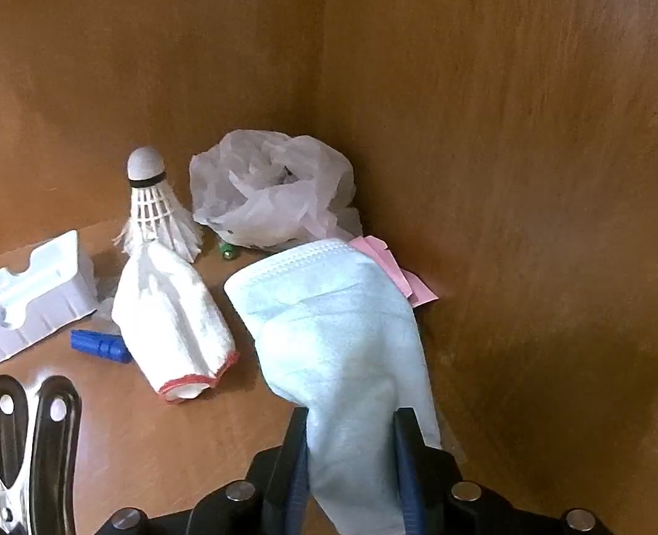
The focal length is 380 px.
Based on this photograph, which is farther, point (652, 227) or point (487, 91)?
point (487, 91)

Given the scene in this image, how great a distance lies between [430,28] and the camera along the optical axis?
0.155m

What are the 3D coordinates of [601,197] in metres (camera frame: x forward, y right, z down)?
(0.093, 0.081, -0.025)

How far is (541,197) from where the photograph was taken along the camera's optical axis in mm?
117

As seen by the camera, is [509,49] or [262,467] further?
[509,49]

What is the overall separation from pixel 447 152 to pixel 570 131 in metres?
0.071

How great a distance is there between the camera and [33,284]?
0.752 ft

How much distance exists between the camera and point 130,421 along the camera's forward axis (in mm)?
158

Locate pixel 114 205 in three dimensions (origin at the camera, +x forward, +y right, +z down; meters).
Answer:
(0.316, -0.201, -0.064)

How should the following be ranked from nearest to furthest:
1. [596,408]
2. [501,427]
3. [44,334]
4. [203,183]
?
1. [596,408]
2. [501,427]
3. [44,334]
4. [203,183]

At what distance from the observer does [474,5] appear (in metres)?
0.123

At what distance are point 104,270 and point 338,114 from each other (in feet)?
0.712

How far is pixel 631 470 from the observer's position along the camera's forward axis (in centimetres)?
8.1

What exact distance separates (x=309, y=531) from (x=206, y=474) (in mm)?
51

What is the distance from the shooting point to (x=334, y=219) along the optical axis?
228 mm

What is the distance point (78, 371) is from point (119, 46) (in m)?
0.250

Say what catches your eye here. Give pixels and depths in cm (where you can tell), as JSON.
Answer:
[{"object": "metal clip", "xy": [35, 500]}, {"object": "blue cap", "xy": [100, 346], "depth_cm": 18.6}, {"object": "white glove", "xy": [174, 321], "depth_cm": 15.9}, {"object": "shuttlecock", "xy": [156, 204], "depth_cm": 23.8}, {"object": "light-blue face mask", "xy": [344, 333]}, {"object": "white plastic tray", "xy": [26, 296]}]

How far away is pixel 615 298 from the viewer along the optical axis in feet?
0.301
